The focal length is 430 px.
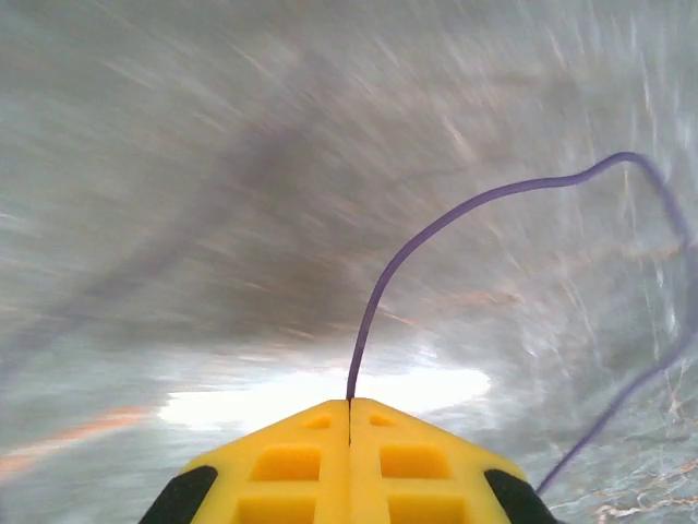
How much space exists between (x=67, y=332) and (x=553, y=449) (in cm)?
14.9

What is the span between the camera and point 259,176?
10.9cm

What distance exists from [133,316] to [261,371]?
38 mm

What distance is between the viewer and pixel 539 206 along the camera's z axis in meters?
0.118

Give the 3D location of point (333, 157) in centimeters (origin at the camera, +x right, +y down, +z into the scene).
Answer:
(-0.3, -2.7, 11.0)

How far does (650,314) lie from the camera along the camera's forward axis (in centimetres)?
12.9

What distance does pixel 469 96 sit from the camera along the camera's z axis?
110 mm

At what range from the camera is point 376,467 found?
2.55 inches

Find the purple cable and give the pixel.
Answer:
[492, 194]

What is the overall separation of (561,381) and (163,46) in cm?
14.4

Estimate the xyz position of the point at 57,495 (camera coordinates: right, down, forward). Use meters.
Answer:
(-0.084, 0.068, 0.124)

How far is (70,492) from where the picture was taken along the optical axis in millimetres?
124

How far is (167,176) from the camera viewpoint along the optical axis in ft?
0.352

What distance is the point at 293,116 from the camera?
0.107 metres

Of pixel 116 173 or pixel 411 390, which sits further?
pixel 411 390

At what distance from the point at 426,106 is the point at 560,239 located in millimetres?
53

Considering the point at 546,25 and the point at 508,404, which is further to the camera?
the point at 508,404
